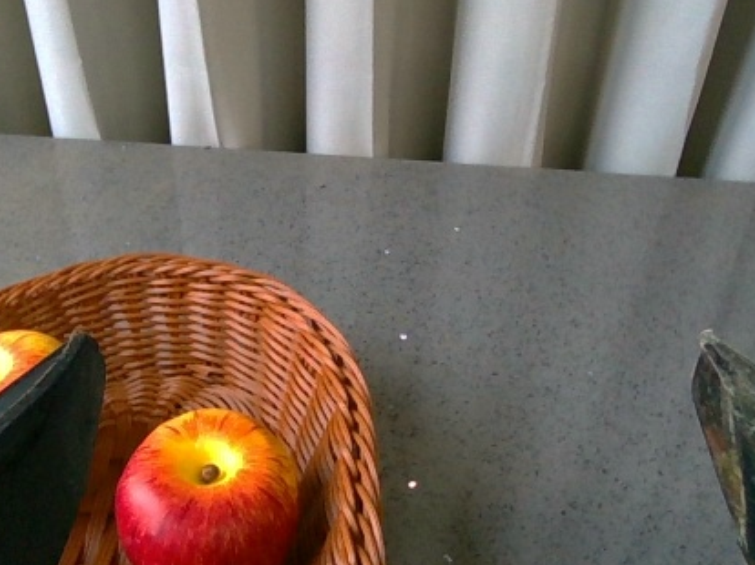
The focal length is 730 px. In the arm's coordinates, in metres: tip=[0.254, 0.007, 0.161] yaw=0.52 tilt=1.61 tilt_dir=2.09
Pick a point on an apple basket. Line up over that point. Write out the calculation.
Apple basket: pixel (194, 332)
Spot straight below the gripper: below the image
Gap right in the image ≈ -0.076 m
Gap up in the image ≈ 0.250 m
Image right, in the arm's axes = (cos(yaw), sin(yaw)) = (cos(0.52), sin(0.52)) = (0.868, 0.497)
Image up, in the arm's axes = (-sin(yaw), cos(yaw)) = (-0.497, 0.868)
Move = gap right * image right + gap up * image up = -0.076 * (0.868, 0.497) + 0.250 * (-0.497, 0.868) = (-0.190, 0.179) m
Target = tip + move = (0.254, 0.007) + (-0.190, 0.179) = (0.064, 0.186) m
Distance to move = sqrt((-0.190)^2 + 0.179^2) = 0.261 m
Already lined up (within 0.02 m)? 0.261 >= 0.02, so no
